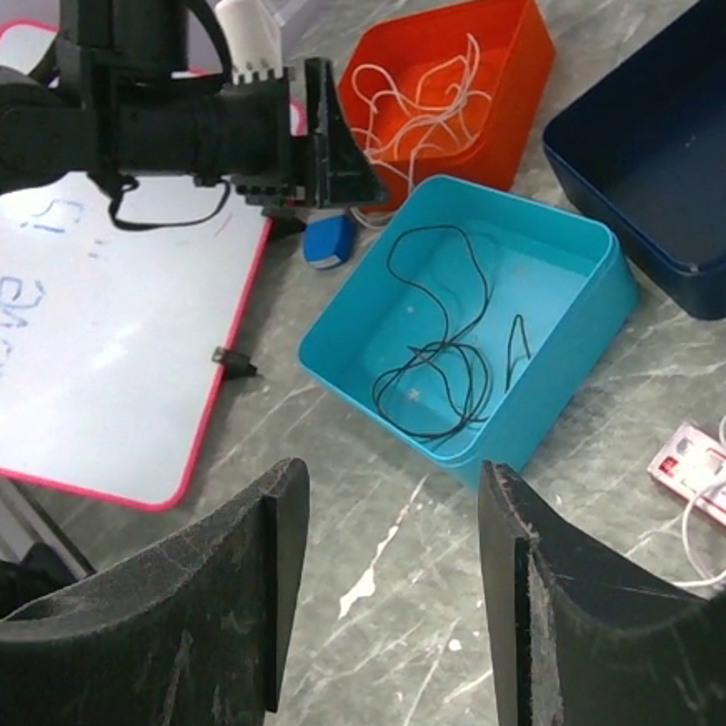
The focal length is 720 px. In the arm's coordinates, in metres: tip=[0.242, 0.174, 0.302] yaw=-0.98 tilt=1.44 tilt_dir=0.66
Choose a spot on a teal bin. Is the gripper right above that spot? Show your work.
Teal bin: at (463, 330)
Spot straight below the gripper: (675, 685)
Gap right in the image: about -0.109 m
Gap up in the image: about 0.255 m
Image right, in the arm's axes = (cos(yaw), sin(yaw)) = (cos(-0.98), sin(-0.98)) = (0.557, -0.830)
Image up, in the arm's axes = (-sin(yaw), cos(yaw)) = (0.830, 0.557)
Move = gap right * image right + gap up * image up = -0.109 * (0.557, -0.830) + 0.255 * (0.830, 0.557) = (0.151, 0.233) m
Target = tip + move = (0.242, 0.174) + (0.151, 0.233) = (0.393, 0.407) m
Length of the move = sqrt(0.151^2 + 0.233^2) = 0.278 m
Lined up (within 0.02 m)? 0.278 >= 0.02, so no
